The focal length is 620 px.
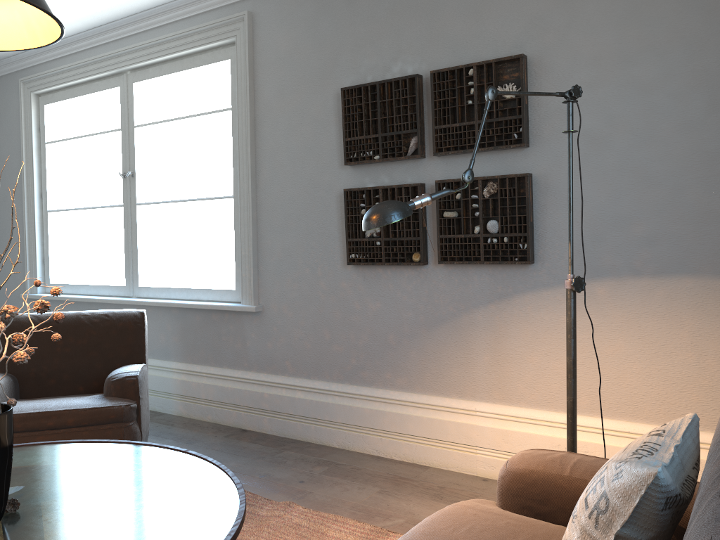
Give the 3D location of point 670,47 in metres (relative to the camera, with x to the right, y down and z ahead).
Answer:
(1.27, -0.89, 2.55)

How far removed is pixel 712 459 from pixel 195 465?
1.38m

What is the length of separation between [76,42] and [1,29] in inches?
137

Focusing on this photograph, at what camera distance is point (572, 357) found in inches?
79.9

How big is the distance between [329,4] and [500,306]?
1.92 metres

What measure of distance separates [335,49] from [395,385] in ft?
6.14

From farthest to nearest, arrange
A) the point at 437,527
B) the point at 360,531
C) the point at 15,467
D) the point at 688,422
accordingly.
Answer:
the point at 360,531
the point at 15,467
the point at 437,527
the point at 688,422

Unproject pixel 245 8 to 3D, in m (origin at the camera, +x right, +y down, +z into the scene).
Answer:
(-0.70, -1.57, 3.82)

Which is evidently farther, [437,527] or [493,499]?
[493,499]

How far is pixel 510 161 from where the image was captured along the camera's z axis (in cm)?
294

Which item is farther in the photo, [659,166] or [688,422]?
[659,166]

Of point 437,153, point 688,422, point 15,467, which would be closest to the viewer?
point 688,422

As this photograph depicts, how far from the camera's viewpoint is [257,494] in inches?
112

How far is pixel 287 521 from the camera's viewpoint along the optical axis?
247 centimetres

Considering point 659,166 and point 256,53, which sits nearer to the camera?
point 659,166

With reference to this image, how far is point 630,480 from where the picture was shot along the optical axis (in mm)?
1067

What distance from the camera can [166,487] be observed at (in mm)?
1680

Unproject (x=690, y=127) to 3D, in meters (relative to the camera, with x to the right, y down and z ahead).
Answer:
(1.34, -0.56, 2.52)

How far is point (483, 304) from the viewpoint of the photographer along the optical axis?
9.96 ft

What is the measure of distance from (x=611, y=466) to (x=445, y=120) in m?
2.19

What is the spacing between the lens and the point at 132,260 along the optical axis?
180 inches

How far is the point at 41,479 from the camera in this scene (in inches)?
69.0

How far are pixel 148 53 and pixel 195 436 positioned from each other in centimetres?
259
